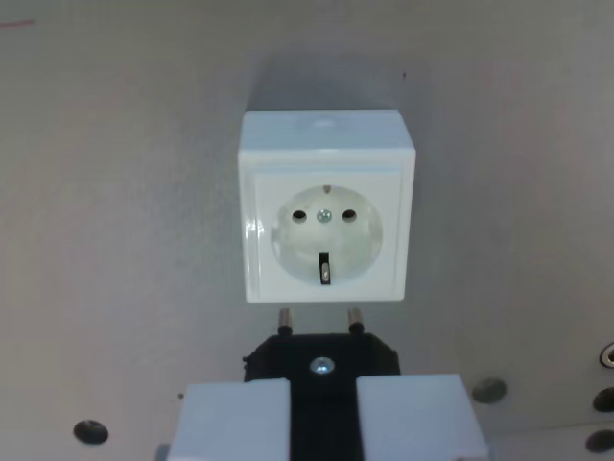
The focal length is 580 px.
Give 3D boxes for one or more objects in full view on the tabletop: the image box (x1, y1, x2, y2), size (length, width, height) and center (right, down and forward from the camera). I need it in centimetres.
white power socket: [239, 110, 415, 303], [6.0, 5.9, 5.1], [0.7, -1.2, 22.7] cm

